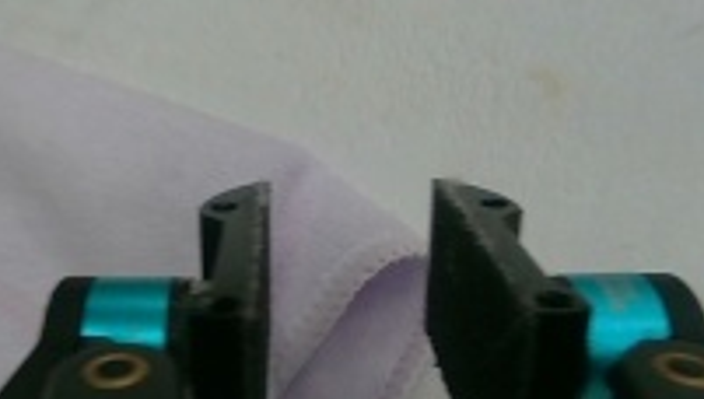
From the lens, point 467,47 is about nineteen centimetres away.
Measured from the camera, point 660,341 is eight centimetres away.
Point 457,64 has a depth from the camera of nineteen centimetres.
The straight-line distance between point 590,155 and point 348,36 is seven centimetres.
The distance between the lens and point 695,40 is eighteen centimetres.
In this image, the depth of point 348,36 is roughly twenty centimetres.
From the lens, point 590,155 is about seventeen centimetres away.
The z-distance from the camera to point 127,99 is eighteen centimetres.
